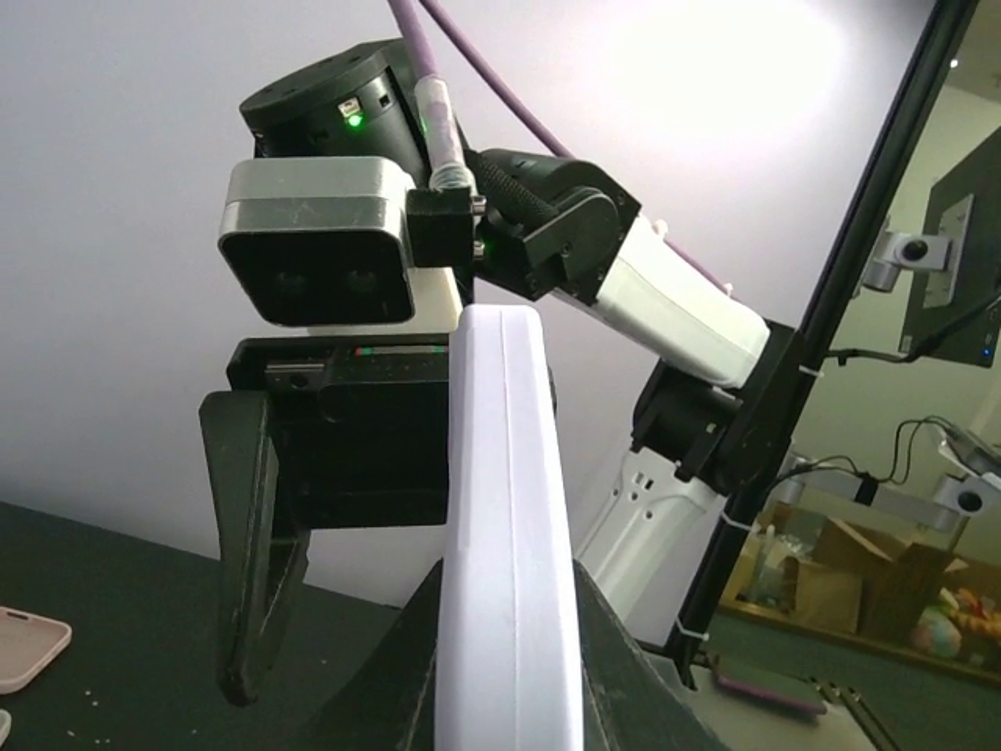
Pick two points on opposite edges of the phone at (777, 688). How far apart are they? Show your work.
Actual size ≈ 15.8 cm
Endpoints: (713, 669), (825, 703)
Apparent size = √((825 − 713)² + (703 − 669)²) = 117 px
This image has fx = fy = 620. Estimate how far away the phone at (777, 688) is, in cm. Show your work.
Distance = focal length × actual size / apparent size = 620 × 15.8 / 117 = 83.7 cm
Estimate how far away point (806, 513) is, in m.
2.884
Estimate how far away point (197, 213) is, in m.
0.693
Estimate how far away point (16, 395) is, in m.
0.735
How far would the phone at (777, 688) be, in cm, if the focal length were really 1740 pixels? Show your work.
Distance = focal length × actual size / apparent size = 1740 × 15.8 / 117 = 235.0 cm
